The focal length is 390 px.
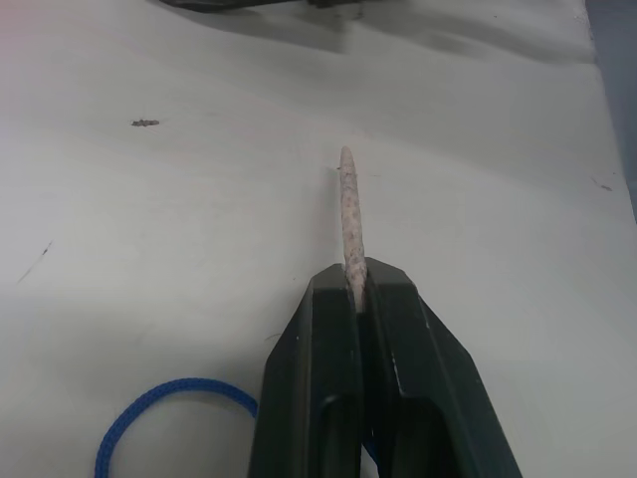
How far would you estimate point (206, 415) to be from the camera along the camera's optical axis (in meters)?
0.088

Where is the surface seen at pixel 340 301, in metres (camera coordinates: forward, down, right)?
(0.075, 0.012, 0.004)

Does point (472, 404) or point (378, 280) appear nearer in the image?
point (472, 404)

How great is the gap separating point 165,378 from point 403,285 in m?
0.059

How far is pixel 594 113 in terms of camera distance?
17.2cm

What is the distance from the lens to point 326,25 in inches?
6.58

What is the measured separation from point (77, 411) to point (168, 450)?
2.2cm

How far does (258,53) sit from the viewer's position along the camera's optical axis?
0.152m

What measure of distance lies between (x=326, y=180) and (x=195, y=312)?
5.6 centimetres

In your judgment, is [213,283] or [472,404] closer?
[472,404]

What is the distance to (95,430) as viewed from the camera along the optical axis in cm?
8.3

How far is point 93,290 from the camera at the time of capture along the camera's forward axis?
0.099 meters

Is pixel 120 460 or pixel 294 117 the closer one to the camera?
pixel 120 460

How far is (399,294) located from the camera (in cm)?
7.4

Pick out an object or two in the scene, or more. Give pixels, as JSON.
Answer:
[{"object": "dark-blue lace", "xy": [139, 405]}]

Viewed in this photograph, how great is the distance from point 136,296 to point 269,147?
0.061 meters

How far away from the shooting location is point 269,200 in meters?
0.118

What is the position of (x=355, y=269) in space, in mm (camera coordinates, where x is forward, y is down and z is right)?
(90, 7, 8)
